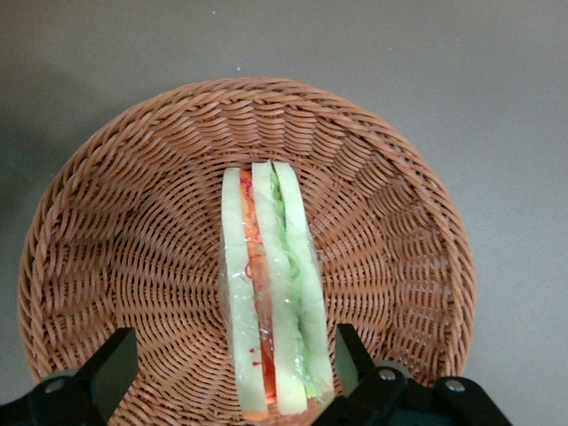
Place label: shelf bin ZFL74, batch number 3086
Query: Checking: how far is the basket @ <134, 222> from my camera right now? (Unit: meters)
Result: 0.249 meters
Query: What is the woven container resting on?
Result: A plain grey surface.
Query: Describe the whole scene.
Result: A round brown wicker basket sits on a plain grey surface, with a wrapped white-bread sandwich inside it. The sandwich has red-orange and green fillings showing between the slices. Two black gripper fingers reach in from the bottom edge of the photo.
Query: Say the depth of point <255, 219>. (Unit: meters)
Result: 0.204 meters
Query: Do you think point <357, 17> or the sandwich @ <269, 293> is closer to the camera?
Result: the sandwich @ <269, 293>
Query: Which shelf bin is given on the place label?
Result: Shelf bin ZFL74.
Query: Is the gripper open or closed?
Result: It is open.
